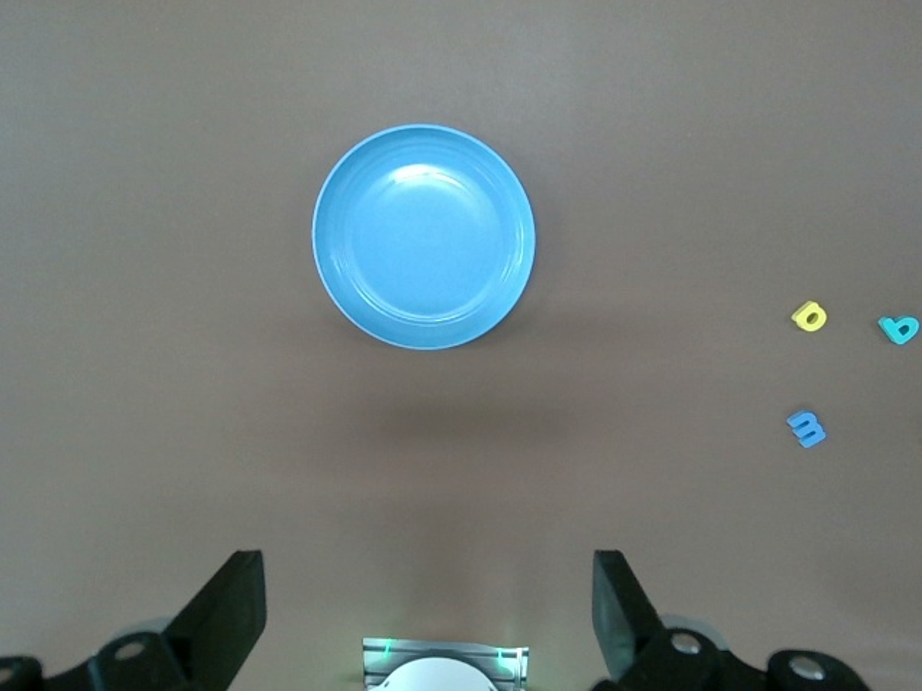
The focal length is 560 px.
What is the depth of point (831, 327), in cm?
52.9
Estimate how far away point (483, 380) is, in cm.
55.2
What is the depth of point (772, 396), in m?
0.549
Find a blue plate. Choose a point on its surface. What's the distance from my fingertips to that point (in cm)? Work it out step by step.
Where the fingertips would meet: at (430, 562), depth ≈ 16.4 cm
Blue plate: at (424, 223), depth ≈ 50.7 cm
Ahead = object depth − fingertip depth = 50.7 − 16.4 = 34.3 cm
Right of the fingertips ≈ -2.7 cm
Down from the fingertips ≈ -17.8 cm
Total distance = √(ahead² + right² + down²) = √(34.3² + (-2.7)² + (-17.8)²) = 38.7 cm
